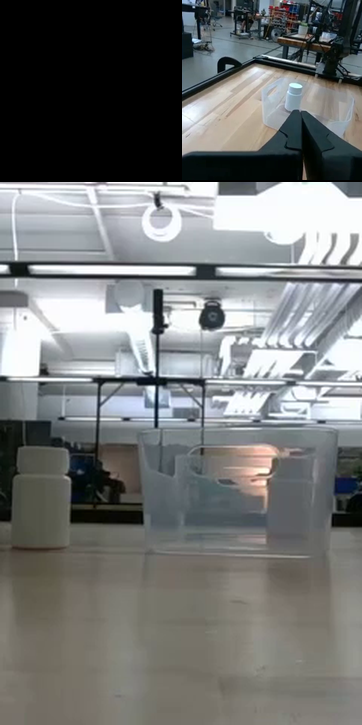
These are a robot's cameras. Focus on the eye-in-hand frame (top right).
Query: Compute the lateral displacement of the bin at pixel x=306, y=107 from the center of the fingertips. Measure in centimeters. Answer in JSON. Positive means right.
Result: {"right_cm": 4.7}
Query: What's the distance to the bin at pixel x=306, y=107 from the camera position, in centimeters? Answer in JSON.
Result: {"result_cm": 49.2}
